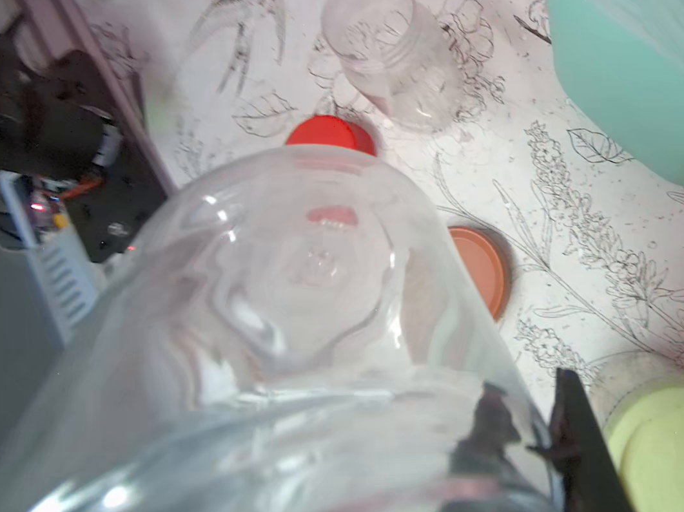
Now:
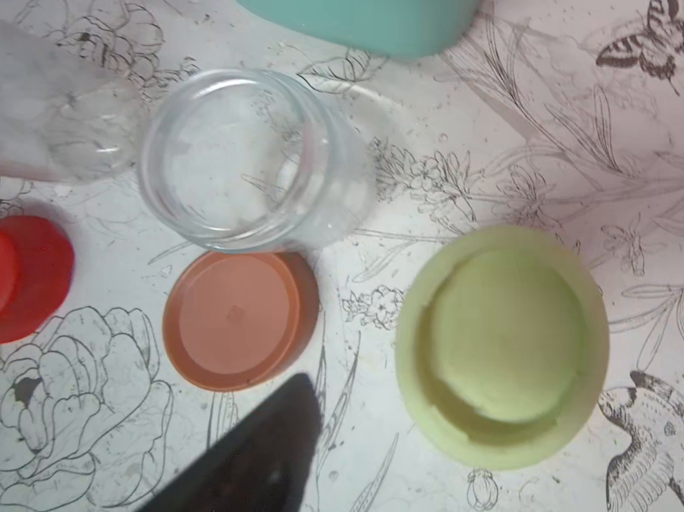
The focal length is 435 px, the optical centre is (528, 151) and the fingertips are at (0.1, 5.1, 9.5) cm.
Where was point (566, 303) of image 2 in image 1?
out of view
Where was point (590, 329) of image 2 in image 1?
out of view
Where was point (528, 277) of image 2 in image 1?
out of view
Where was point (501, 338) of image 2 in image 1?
[682, 481]
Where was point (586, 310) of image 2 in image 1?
out of view
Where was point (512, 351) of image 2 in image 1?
out of view
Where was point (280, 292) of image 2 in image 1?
[491, 281]
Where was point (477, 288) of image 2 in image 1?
[683, 432]
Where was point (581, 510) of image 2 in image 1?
out of view
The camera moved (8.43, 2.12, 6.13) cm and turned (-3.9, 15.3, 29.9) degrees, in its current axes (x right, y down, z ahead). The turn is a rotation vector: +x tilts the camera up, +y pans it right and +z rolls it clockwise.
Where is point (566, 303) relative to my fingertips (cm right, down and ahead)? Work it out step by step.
Match in image 1: out of view, so can't triangulate
Estimated depth ≈ 16.5 cm
Right of the camera ≈ 1.5 cm
Down from the camera ≈ 5.4 cm
Offset = (right, down, depth) - fingertips = (1.5, 5.4, 16.5) - (0.1, 5.1, 9.5) = (1.4, 0.3, 7.0) cm
Would the fingertips close on that exact spot? no
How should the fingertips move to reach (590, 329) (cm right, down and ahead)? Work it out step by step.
Match in image 1: out of view, so can't triangulate
Estimated depth ≈ 16.3 cm
Right of the camera ≈ 2.3 cm
Down from the camera ≈ 6.2 cm
Offset = (right, down, depth) - fingertips = (2.3, 6.2, 16.3) - (0.1, 5.1, 9.5) = (2.2, 1.1, 6.8) cm
Would the fingertips close on that exact spot? no
